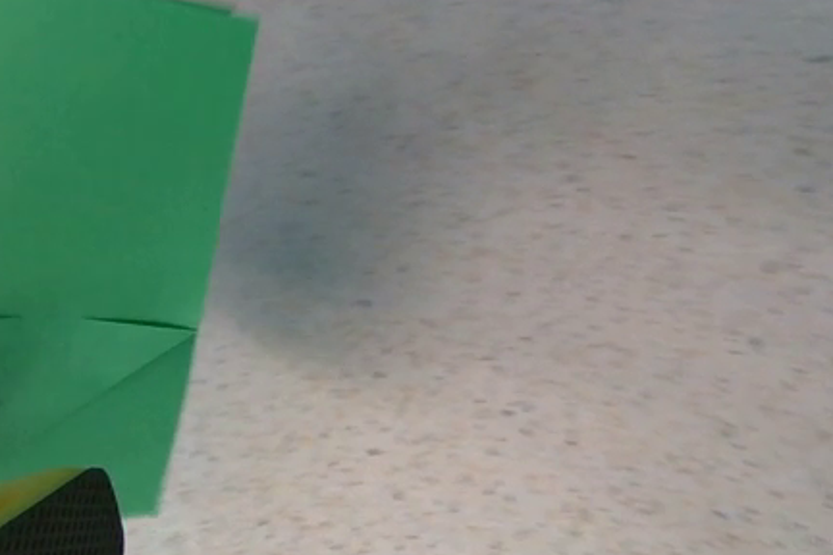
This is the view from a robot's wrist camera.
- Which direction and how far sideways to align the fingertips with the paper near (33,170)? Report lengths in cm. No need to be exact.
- 12cm left, more or less.
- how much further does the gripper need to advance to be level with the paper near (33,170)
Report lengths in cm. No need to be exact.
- Approximately 12cm.
